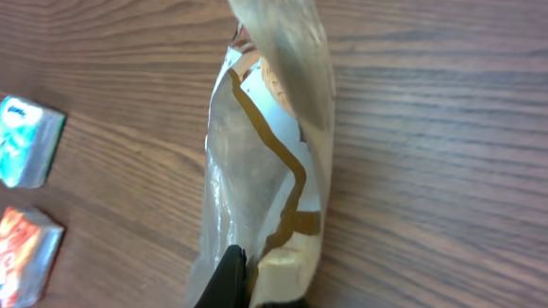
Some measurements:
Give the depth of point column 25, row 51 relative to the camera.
Looks like 30.8 cm.

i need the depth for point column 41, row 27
30.3 cm, roughly.

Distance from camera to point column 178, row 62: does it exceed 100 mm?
yes

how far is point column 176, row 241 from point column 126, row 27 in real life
I get 19.4 cm.

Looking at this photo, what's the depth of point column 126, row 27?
Looks like 27.0 cm.

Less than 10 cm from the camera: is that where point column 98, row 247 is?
no

